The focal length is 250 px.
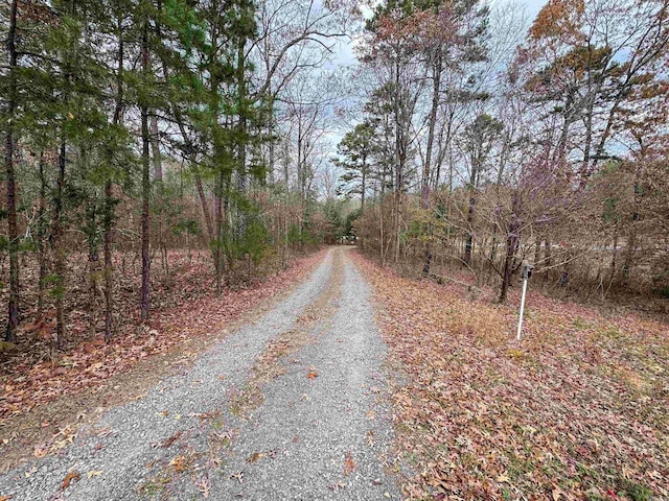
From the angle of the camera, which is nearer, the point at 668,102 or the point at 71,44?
the point at 71,44

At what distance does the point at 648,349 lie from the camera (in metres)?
5.38

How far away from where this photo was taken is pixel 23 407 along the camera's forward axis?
310cm

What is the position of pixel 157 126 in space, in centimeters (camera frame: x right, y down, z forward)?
(-561, -392, 804)

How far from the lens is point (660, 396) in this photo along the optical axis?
3.67 metres

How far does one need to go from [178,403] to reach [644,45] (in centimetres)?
1750

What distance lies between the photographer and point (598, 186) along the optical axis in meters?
9.03

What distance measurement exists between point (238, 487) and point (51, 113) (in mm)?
5060

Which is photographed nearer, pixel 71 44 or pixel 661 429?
pixel 661 429

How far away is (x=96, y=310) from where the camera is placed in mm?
6598

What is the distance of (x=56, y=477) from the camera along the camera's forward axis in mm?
2215

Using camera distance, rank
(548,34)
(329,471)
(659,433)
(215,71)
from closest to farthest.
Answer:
(329,471) → (659,433) → (215,71) → (548,34)

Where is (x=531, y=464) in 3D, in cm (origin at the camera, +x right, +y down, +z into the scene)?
(191, 209, 246)

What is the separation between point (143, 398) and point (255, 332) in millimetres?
2310

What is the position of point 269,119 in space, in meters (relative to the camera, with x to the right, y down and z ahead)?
(-2.11, -4.24, 8.20)

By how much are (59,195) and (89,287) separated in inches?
77.9

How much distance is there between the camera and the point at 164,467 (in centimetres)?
234

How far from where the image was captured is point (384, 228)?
714 inches

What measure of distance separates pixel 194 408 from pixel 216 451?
0.83 m

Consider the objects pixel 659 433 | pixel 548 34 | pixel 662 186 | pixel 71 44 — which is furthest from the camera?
pixel 548 34

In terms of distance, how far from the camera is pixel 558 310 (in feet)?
28.3

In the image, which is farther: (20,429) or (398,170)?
(398,170)

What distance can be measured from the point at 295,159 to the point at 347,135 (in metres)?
6.42
